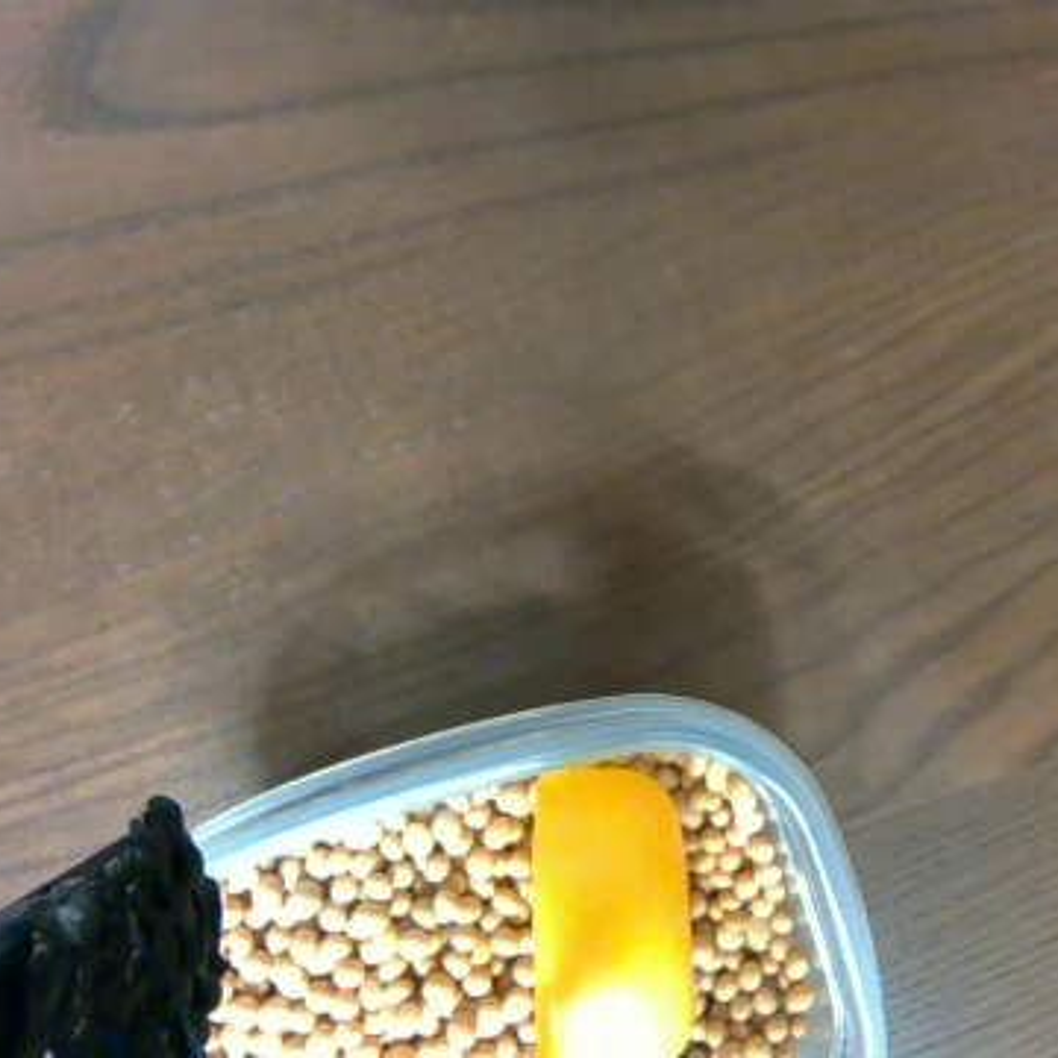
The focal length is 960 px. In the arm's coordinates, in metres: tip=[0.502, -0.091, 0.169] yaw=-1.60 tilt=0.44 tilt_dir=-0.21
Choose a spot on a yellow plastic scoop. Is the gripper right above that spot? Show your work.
Yellow plastic scoop: at (615, 980)
Spot straight below the gripper: (597, 649)
Error right in the image: about 0.002 m
Error up in the image: about -0.053 m
Image right, in the arm's axes = (cos(yaw), sin(yaw)) = (cos(-1.60), sin(-1.60)) = (-0.029, -1.000)
Image up, in the arm's axes = (-sin(yaw), cos(yaw)) = (1.000, -0.029)
Move = error right * image right + error up * image up = 0.002 * (-0.029, -1.000) + (-0.053) * (1.000, -0.029) = (-0.053, 0.000) m
New position = tip + move = (0.502, -0.091) + (-0.053, 0.000) = (0.449, -0.091) m
Distance to move = sqrt((-0.053)^2 + 0.000^2) = 0.053 m
Lined up (within 0.02 m)? 0.053 >= 0.02, so no
